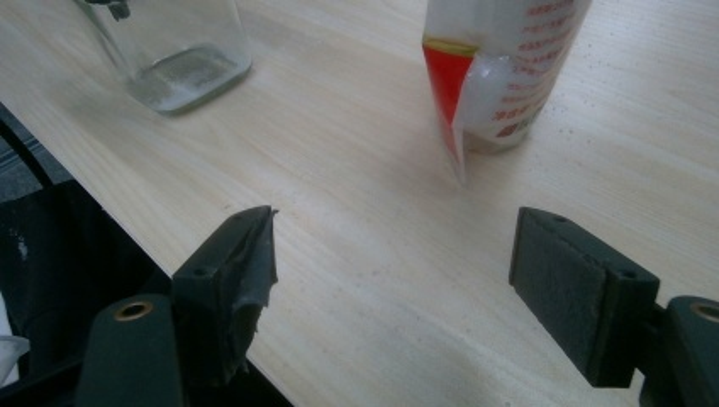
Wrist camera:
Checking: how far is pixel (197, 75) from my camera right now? 0.226 meters.
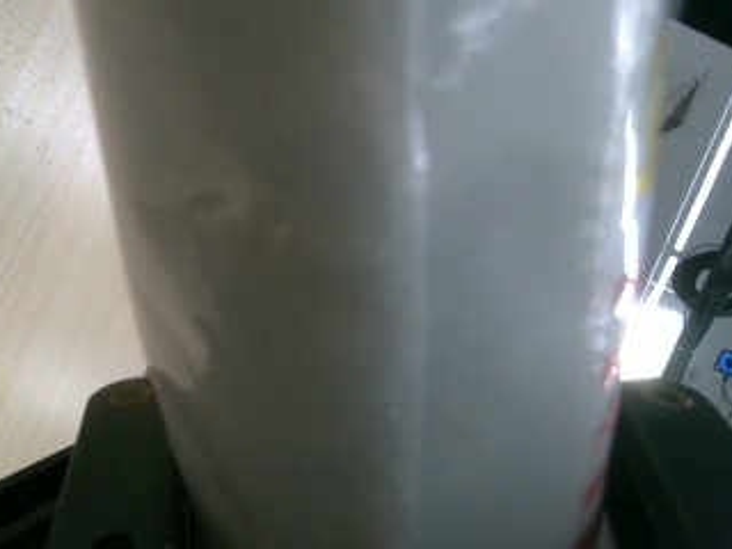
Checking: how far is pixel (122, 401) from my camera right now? 0.073 meters.
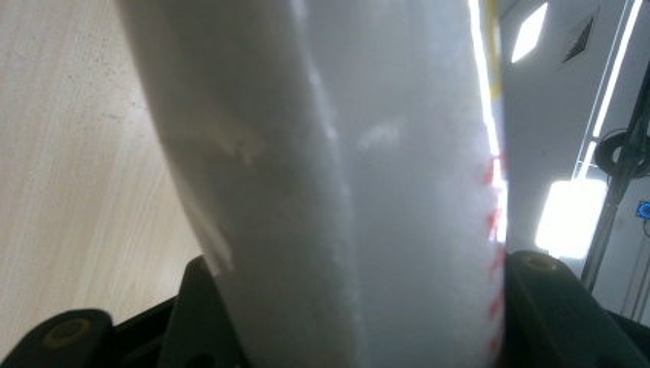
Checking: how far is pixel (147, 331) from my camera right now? 0.073 meters.
